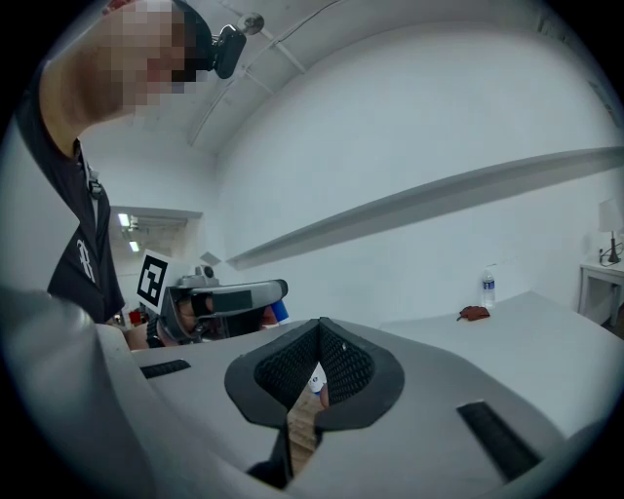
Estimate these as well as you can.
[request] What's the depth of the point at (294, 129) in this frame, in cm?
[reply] 84.3 centimeters.
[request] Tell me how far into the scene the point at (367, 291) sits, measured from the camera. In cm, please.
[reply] 77.9 centimeters.
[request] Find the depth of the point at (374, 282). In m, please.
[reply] 0.756 meters.
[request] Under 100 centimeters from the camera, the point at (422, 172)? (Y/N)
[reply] Y.
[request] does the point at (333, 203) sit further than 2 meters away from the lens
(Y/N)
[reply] N.
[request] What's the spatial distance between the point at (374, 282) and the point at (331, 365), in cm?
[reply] 75.1 centimeters.
